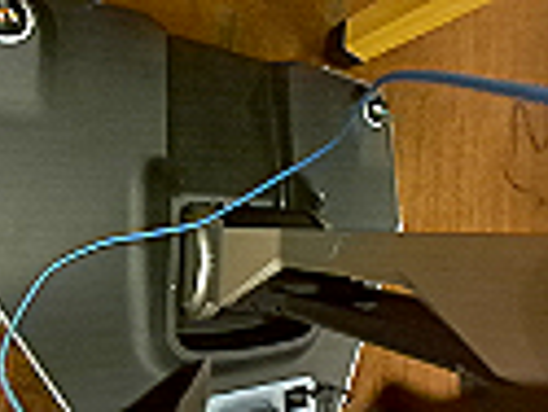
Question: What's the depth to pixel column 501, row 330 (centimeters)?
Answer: roughly 17.1 centimeters

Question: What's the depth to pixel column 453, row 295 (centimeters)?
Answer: roughly 19.2 centimeters

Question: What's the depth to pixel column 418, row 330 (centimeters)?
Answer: roughly 22.7 centimeters

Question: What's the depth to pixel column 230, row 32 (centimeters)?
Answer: roughly 85.9 centimeters

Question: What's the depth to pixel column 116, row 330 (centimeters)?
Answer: roughly 41.7 centimeters

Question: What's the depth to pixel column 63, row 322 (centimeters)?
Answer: roughly 39.5 centimeters

